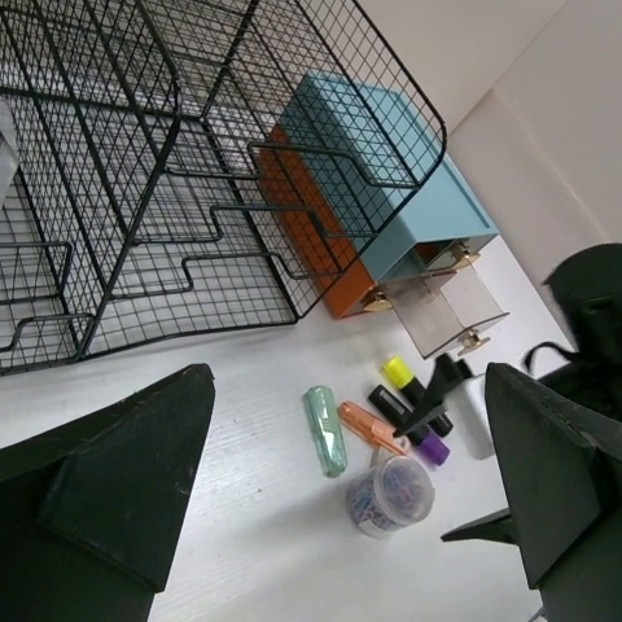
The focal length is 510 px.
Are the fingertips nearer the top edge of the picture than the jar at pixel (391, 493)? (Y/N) Y.
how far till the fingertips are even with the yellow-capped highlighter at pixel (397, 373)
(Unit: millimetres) 228 millimetres.
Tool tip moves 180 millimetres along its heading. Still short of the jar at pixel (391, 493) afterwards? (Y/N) N.
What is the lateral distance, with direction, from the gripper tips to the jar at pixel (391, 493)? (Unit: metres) 0.03 metres right.
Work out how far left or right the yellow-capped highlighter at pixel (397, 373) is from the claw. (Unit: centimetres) 4 centimetres right.
